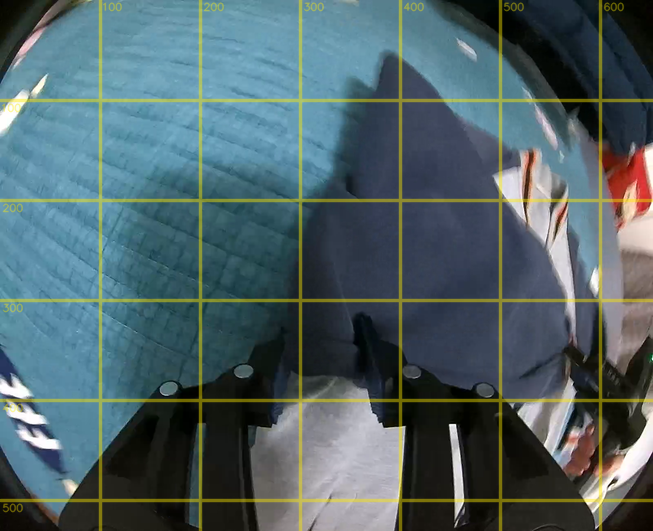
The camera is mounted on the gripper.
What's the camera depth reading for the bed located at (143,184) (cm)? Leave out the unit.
9.1
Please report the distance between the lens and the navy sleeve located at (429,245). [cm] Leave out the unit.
13.4
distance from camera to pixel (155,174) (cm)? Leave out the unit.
9.4
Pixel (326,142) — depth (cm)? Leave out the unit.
12.4
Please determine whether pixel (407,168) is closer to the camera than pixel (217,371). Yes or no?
no
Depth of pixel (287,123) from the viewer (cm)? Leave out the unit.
11.9
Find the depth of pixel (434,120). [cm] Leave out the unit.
13.7
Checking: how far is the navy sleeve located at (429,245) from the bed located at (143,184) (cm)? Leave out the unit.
15.4
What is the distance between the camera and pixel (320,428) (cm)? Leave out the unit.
10.5
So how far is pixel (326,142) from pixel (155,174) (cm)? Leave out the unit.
9.0
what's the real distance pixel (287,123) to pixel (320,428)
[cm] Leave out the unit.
15.8
